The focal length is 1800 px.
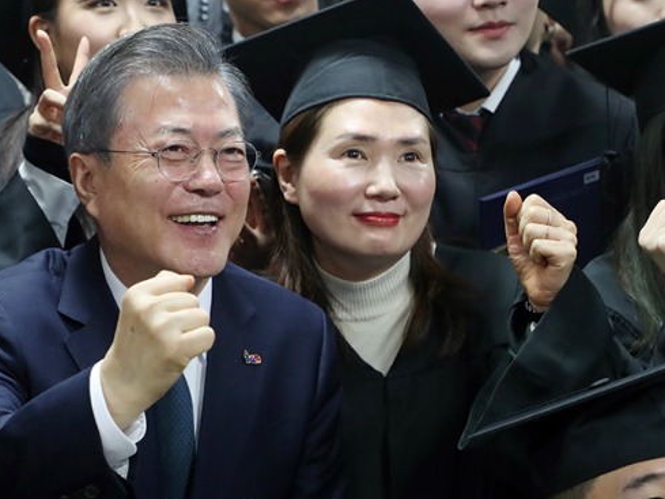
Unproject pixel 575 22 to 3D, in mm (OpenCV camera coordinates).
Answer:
(592, -554, 4426)

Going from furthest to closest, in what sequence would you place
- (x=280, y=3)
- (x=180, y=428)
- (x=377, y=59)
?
1. (x=280, y=3)
2. (x=377, y=59)
3. (x=180, y=428)

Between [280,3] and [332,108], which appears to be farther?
[280,3]

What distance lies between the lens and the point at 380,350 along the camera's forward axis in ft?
10.8

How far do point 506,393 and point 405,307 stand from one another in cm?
35

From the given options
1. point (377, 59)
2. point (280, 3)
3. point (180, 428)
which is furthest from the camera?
point (280, 3)

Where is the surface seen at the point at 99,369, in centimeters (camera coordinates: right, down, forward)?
(-34, 17, 261)

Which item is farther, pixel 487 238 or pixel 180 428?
pixel 487 238

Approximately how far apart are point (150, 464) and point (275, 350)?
31cm

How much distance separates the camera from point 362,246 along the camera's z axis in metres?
3.24

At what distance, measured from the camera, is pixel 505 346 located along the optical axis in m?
3.27

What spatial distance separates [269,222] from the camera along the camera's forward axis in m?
3.47

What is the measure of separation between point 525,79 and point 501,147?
219 mm

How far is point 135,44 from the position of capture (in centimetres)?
296

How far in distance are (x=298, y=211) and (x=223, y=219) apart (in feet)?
1.61

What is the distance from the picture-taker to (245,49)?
3.43 meters

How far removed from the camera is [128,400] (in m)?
2.59

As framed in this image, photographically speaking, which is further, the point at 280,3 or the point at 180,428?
the point at 280,3

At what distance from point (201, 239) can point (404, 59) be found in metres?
0.74

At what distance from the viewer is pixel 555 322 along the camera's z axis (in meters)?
3.05

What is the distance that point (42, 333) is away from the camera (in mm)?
2871

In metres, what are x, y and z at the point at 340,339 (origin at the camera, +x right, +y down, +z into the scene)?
(0.01, 0.16, 3.27)

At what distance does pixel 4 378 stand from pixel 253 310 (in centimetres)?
43
